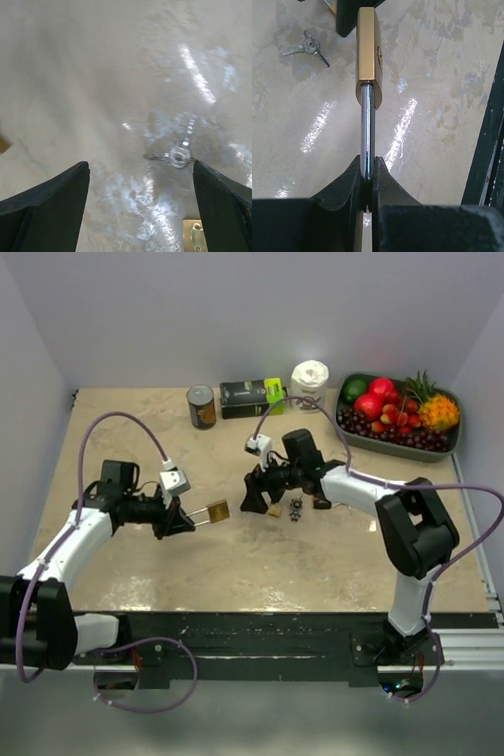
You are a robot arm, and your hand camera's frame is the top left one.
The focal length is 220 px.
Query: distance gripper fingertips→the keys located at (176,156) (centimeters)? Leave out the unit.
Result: 6.9
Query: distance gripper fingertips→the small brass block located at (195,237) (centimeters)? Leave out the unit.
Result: 9.0
